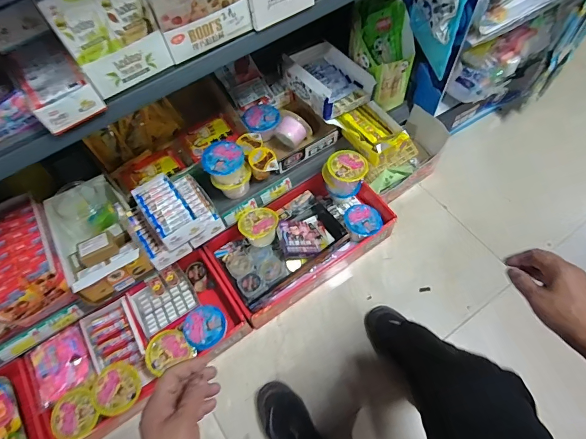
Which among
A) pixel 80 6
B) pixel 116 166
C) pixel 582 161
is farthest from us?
pixel 582 161

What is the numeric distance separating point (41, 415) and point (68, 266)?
32.1 cm

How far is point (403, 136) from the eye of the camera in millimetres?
837

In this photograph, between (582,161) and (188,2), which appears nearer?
(188,2)

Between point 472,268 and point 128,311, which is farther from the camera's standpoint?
point 472,268

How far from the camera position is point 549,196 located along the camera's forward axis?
52.63 inches

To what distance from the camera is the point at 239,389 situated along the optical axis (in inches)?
33.66

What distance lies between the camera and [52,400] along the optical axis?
768 millimetres

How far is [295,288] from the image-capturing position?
906 millimetres

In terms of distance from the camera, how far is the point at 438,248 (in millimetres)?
1001

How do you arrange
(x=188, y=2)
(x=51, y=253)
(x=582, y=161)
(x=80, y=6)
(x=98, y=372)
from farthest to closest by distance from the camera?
(x=582, y=161)
(x=98, y=372)
(x=51, y=253)
(x=188, y=2)
(x=80, y=6)

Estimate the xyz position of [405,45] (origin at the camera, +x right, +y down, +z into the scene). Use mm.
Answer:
(292, -452, 947)

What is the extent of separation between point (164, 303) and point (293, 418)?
0.39 meters

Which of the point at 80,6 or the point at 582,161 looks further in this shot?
the point at 582,161

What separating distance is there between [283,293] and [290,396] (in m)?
0.23

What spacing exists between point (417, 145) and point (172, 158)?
71.0cm

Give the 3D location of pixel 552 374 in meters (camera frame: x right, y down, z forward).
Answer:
(0.581, 0.346, 0.817)

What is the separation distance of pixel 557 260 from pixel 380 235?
0.51 meters

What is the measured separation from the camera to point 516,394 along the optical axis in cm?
41.5

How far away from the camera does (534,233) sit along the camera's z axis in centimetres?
131.0

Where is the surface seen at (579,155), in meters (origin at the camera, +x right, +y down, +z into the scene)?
(1.054, -0.236, 1.341)

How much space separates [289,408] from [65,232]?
2.040 ft

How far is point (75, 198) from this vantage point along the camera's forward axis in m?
0.81
